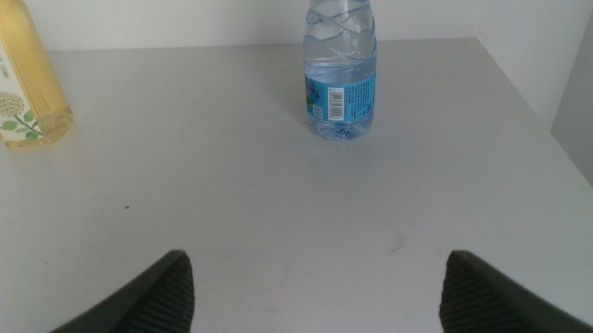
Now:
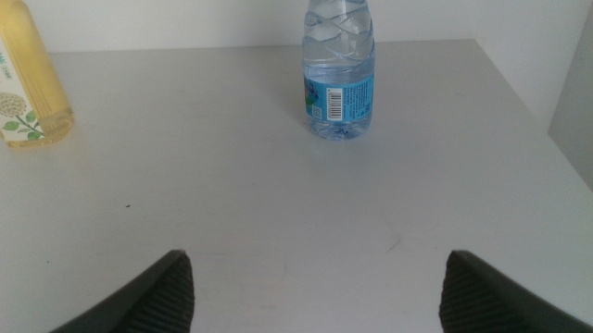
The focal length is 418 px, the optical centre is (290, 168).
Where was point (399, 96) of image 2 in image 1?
[401, 95]
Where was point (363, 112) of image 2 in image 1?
[365, 112]
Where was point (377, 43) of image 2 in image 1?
[379, 42]
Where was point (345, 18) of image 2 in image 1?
[346, 17]
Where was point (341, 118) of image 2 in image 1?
[342, 118]
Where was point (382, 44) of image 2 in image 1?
[384, 43]
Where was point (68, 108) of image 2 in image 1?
[66, 108]
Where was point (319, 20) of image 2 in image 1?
[320, 19]
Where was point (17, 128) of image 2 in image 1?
[15, 127]
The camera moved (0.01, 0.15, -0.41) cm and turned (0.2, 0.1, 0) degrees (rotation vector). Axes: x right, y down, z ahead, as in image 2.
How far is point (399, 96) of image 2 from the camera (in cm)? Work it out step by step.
Match in image 1: (401, 95)
Lens distortion: small
Corrected for the turn = (401, 95) rotated by (-0.2, -0.1, 0) degrees = (400, 97)
Disparity in x = 400 - 399 = 1 px, too small to triangulate
Depth ≈ 48.1 cm
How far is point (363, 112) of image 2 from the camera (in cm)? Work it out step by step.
Match in image 1: (365, 112)
Lens distortion: small
Corrected for the turn = (365, 112) rotated by (-0.2, -0.1, 0) degrees = (364, 114)
Disparity in y = 114 - 112 = 2 px, too small to triangulate
Depth ≈ 39.3 cm
